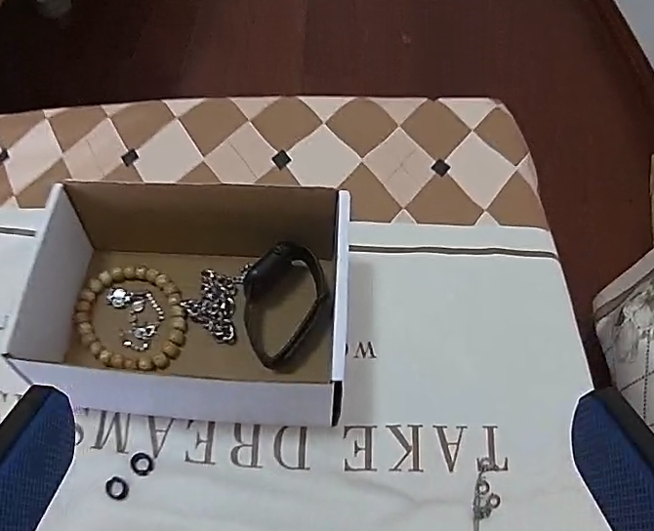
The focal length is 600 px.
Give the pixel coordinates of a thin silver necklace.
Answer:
(484, 502)

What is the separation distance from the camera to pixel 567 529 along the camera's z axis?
0.306 meters

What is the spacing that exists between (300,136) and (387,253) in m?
0.125

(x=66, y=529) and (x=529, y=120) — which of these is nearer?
(x=66, y=529)

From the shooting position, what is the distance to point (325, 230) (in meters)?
0.374

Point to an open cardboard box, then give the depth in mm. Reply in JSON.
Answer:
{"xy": [190, 396], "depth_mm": 304}

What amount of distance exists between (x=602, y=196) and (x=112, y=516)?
38.93 inches

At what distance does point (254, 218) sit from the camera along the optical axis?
36.8 centimetres

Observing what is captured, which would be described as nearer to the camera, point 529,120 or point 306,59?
point 529,120

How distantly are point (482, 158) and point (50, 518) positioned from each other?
1.298 ft

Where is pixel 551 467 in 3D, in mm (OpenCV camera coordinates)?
(133, 121, 327)

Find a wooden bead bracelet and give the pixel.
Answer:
(129, 318)

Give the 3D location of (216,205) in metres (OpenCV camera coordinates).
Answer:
(-0.067, -0.036, 0.360)

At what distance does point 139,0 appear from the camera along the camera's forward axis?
4.371 feet

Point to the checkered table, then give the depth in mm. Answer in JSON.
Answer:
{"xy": [288, 142], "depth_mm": 461}

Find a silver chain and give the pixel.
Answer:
(215, 313)

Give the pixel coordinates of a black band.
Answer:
(290, 304)

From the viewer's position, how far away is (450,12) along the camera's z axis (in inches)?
51.66

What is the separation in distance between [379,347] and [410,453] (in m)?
0.070

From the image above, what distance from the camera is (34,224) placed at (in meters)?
0.415

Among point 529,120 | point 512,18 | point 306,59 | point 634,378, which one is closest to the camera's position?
point 634,378

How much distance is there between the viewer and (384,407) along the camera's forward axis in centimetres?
34.8

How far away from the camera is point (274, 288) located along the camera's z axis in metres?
0.387
